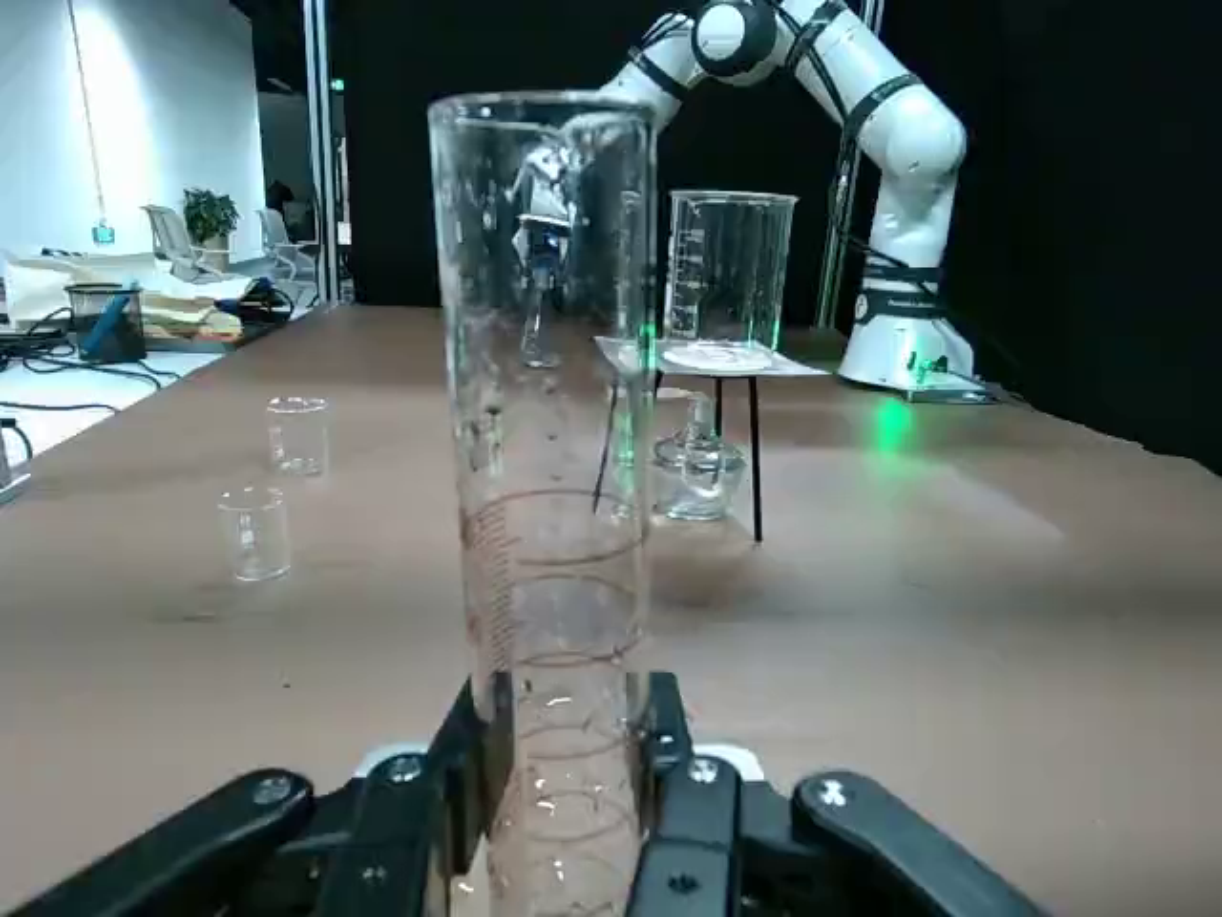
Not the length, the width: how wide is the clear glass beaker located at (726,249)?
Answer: About 0.084 m, judging by the image.
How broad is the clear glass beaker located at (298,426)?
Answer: Best guess: 0.046 m.
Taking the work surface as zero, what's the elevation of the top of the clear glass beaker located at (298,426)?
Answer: Its top is 0.058 m up.
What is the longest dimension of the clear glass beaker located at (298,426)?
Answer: around 0.068 m
